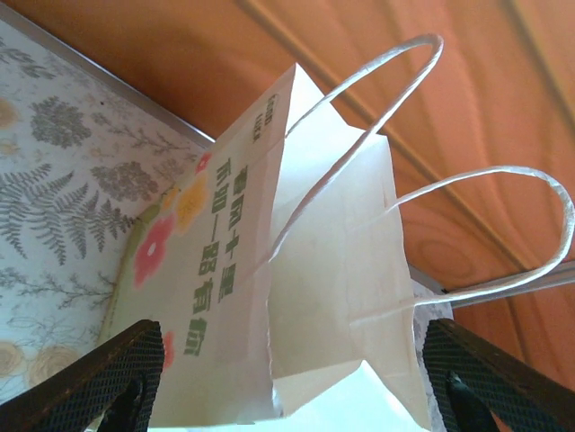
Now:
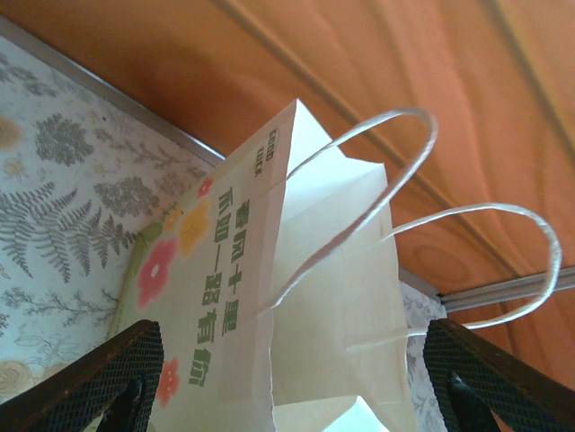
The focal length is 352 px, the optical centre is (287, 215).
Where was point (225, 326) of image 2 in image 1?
[221, 292]
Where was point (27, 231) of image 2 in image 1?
[22, 212]
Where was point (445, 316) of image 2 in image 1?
[449, 313]
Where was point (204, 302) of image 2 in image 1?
[200, 273]
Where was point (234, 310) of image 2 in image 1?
[230, 275]
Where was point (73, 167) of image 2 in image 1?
[69, 150]
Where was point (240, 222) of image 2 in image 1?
[238, 189]
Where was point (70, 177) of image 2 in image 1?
[67, 160]
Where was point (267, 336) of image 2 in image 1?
[264, 292]
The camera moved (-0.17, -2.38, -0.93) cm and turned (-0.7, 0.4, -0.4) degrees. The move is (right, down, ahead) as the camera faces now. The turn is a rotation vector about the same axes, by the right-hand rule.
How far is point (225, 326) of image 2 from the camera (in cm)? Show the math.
Same point in image 1: (221, 292)
Lens distortion: small
With the camera's turn undone = (221, 292) rotated by (0.7, -0.4, 0.4) degrees = (218, 287)
Parallax in y = 287 - 326 = -39 px
Pixels from centre = 287 - 215 = 72 px
Depth = (focal length × move down - pixels from centre × move ahead) / parallax = (352 × (-2.38) - 72 × (-0.93)) / (-39) = (-837.76 - (-66.96)) / (-39) = -770.8 / (-39) = 19.8 cm
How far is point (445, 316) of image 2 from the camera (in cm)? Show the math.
Same point in image 1: (449, 313)
Lens distortion: small
With the camera's turn undone = (449, 313) rotated by (0.7, -0.4, 0.4) degrees = (445, 309)
Parallax in y = 309 - 316 = -7 px, too small to triangulate
Depth ≈ 90.0 cm
